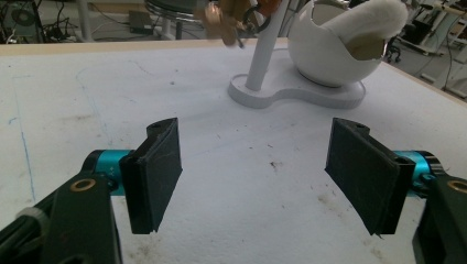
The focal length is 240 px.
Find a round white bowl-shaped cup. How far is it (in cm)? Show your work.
Position in the image: (326, 64)
Edges: (294, 19), (365, 76)
Size in pixels = sqrt((365 - 294)**2 + (76 - 19)**2) = 91 px
Real size ~ 12.3 cm
Distance = focal length * real size / size in pixels = 240 * 12.3 / 91 = 32.4 cm
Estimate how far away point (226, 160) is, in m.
0.21
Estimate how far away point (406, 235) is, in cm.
19.1
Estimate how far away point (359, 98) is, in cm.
34.7
